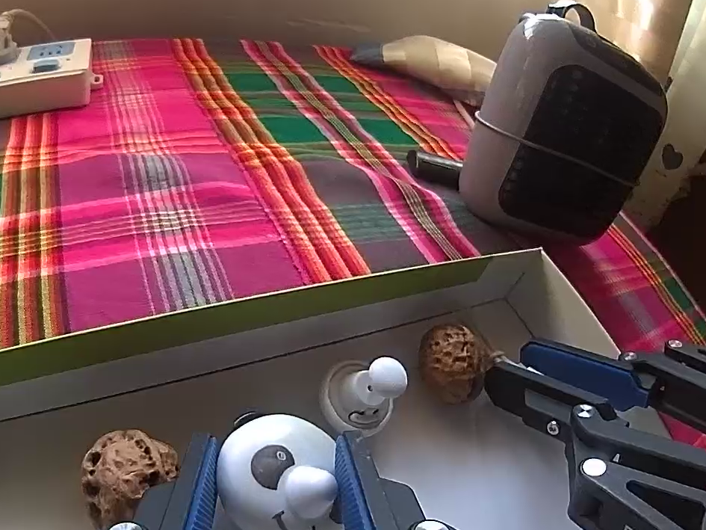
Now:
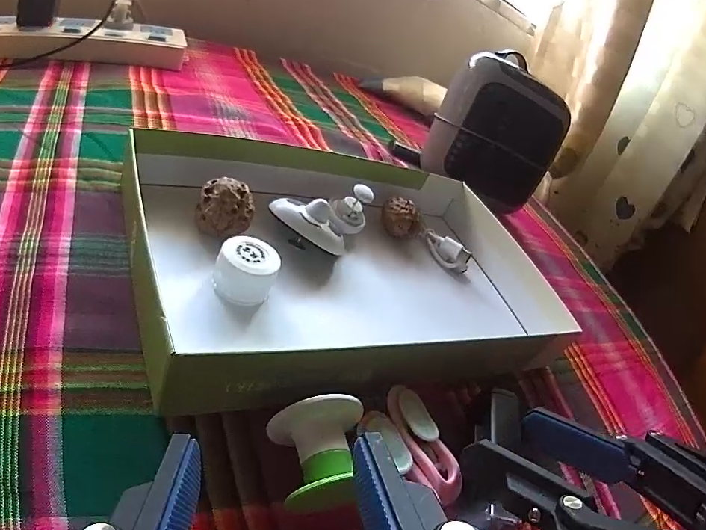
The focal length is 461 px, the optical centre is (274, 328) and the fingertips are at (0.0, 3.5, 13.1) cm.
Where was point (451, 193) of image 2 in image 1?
[520, 268]
